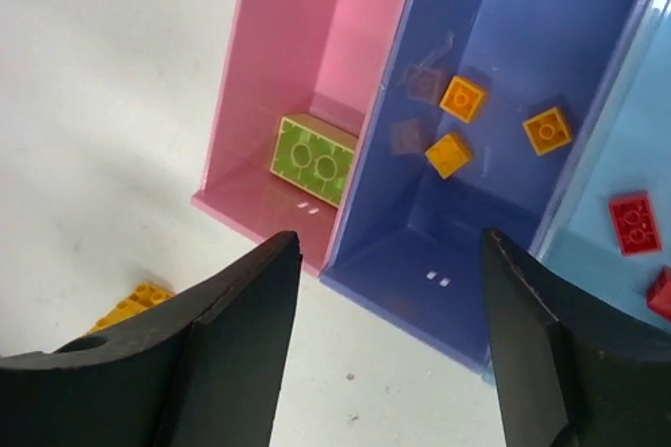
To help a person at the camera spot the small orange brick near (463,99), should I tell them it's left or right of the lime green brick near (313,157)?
right

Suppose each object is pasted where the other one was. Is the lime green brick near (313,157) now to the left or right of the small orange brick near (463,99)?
right

